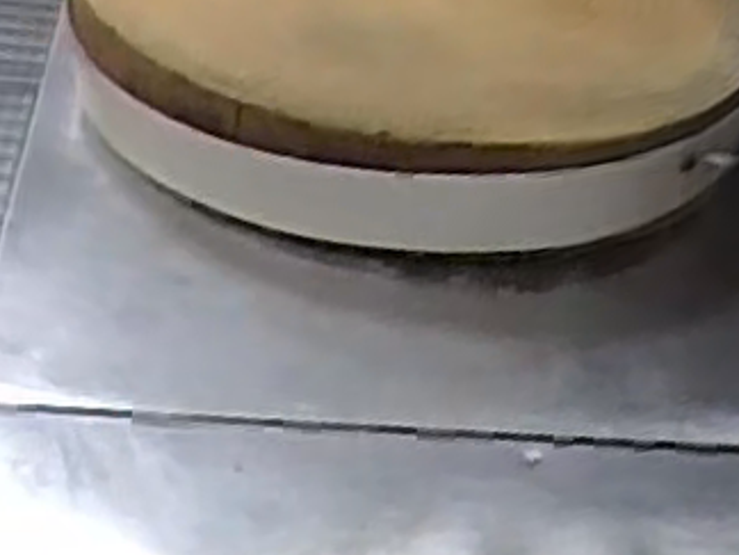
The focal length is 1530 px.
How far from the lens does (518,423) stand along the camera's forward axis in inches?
31.45

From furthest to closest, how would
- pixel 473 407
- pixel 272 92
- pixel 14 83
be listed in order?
pixel 14 83 > pixel 272 92 > pixel 473 407

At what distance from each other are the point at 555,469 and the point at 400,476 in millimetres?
83

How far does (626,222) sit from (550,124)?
7.4cm

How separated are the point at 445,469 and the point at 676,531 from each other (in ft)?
0.373

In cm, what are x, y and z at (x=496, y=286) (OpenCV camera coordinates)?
(7.3, 0.5, 88.6)

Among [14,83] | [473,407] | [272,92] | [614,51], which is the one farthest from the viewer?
[14,83]

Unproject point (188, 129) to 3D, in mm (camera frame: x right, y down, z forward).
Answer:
(-104, -85, 871)

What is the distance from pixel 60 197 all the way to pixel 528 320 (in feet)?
0.930

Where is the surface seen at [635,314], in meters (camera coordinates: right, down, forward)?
(0.152, 0.021, 0.888)

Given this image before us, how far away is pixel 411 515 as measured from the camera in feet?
2.397

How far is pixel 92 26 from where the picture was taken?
93.7cm

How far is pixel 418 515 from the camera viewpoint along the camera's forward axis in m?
0.732

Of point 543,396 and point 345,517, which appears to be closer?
point 345,517

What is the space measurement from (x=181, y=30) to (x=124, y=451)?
0.948 feet

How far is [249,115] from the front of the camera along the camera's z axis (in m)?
0.859

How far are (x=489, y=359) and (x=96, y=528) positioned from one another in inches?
9.23

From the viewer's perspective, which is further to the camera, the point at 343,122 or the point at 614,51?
the point at 614,51

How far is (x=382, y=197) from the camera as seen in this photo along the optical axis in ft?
2.797

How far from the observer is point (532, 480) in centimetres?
77.0

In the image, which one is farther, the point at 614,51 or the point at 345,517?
the point at 614,51

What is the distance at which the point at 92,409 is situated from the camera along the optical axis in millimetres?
764

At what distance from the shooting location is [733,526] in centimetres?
75.8
